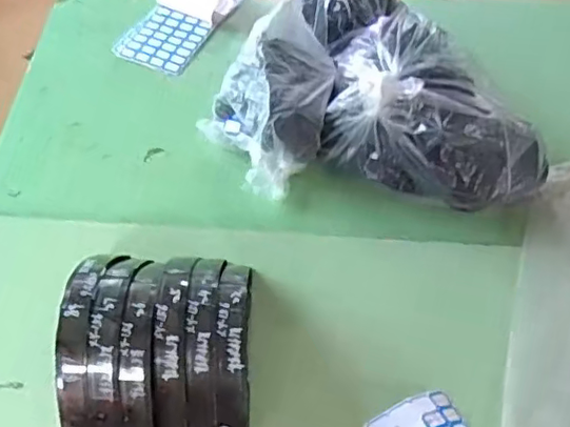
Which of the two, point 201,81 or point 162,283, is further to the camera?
point 201,81

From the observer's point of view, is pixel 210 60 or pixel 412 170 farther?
pixel 210 60

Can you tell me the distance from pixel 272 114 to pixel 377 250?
0.734 ft

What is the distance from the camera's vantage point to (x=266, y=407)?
2.268 ft

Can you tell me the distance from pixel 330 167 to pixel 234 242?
0.623 feet

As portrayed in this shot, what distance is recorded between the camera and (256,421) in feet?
2.231

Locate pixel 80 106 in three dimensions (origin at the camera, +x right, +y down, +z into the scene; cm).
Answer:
(-32.1, -16.7, 97.7)

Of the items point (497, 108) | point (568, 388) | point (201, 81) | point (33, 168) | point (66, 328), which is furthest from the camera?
point (201, 81)

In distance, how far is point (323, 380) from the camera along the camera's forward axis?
0.719 meters

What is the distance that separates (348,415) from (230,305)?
0.191 m

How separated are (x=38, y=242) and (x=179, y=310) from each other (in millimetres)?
261

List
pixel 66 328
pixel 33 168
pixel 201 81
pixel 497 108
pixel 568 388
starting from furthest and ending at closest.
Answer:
pixel 201 81 → pixel 33 168 → pixel 497 108 → pixel 568 388 → pixel 66 328

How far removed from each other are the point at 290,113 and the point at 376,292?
9.93 inches

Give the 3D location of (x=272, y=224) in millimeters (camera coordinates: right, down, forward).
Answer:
(-18, 15, 837)

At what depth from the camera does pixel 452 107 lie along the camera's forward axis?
752mm

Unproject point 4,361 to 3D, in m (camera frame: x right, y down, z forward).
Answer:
(-0.336, 0.177, 0.715)

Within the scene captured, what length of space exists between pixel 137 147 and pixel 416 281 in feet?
1.495

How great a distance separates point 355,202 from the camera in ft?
2.869

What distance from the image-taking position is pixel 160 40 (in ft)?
3.472

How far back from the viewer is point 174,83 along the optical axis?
101.6cm

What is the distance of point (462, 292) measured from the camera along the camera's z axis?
0.791m

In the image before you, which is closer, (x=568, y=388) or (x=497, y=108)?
(x=568, y=388)

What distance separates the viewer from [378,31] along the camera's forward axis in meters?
0.826
